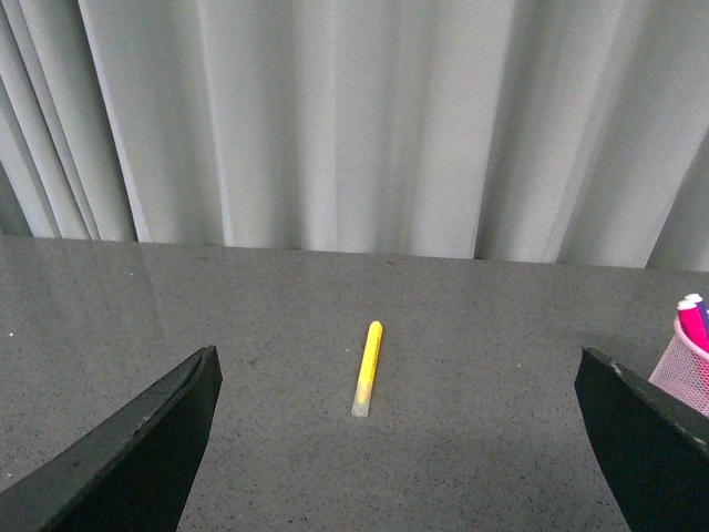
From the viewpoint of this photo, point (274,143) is 24 inches away.
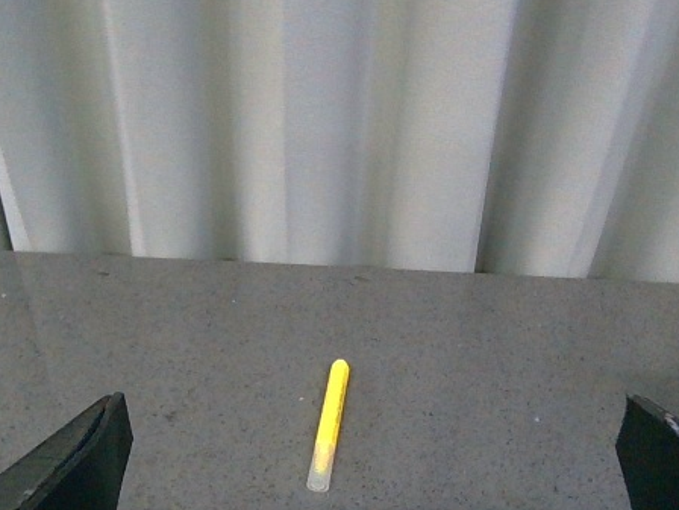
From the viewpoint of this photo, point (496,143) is 24 inches away.
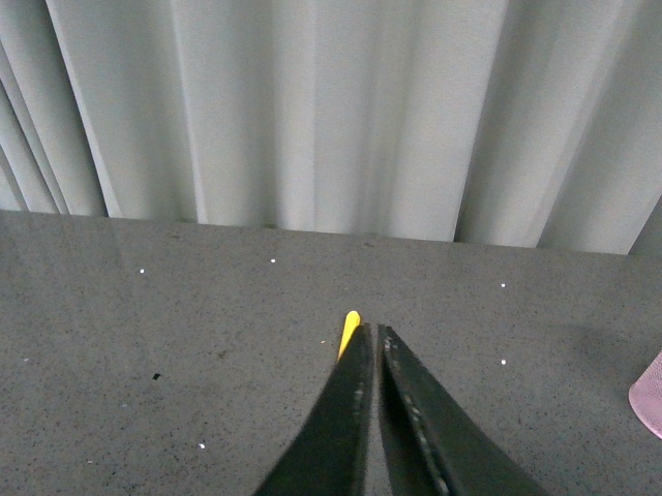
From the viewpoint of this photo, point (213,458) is 13 inches away.
